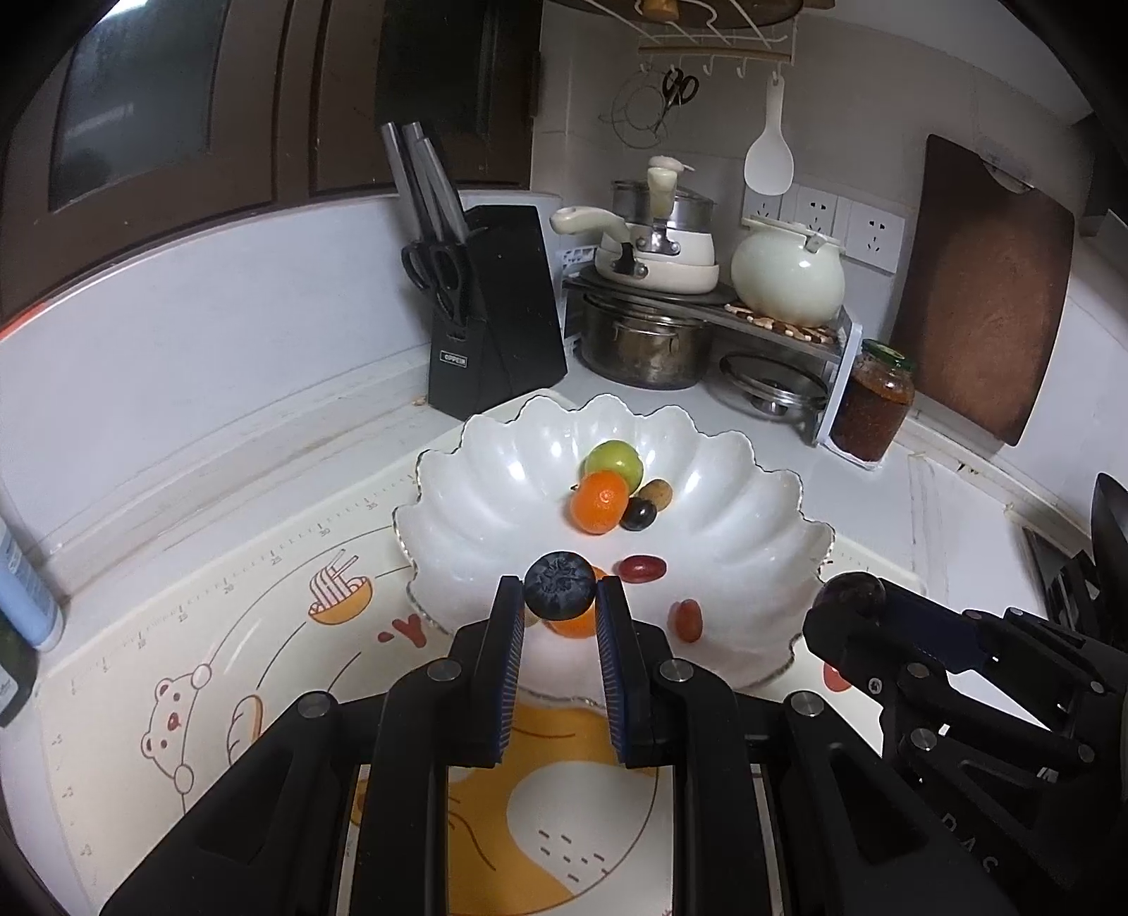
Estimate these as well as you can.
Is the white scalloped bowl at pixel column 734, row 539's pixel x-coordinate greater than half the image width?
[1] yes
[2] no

1

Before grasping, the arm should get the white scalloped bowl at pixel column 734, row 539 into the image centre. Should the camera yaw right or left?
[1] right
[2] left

1

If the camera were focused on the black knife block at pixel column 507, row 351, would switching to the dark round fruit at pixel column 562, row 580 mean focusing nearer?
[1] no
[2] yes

2

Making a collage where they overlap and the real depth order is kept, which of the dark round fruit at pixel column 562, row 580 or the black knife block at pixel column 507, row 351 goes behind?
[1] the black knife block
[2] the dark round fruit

1

